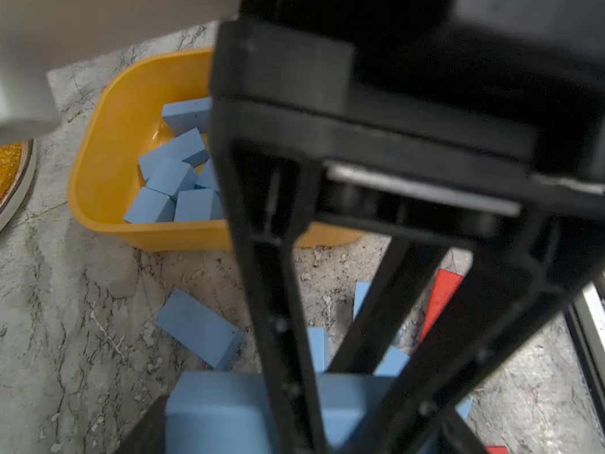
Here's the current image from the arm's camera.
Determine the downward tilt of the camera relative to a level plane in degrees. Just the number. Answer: 64
